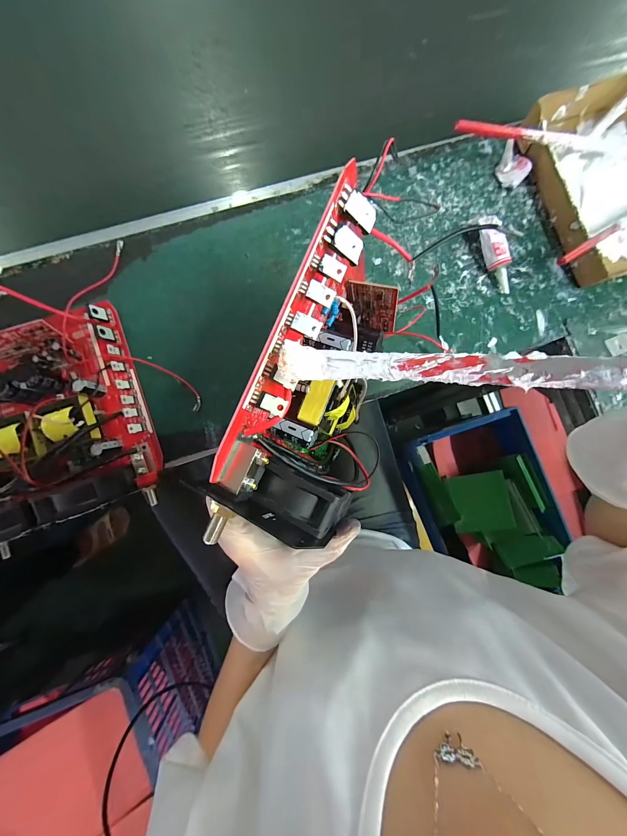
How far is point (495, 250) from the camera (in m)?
0.34
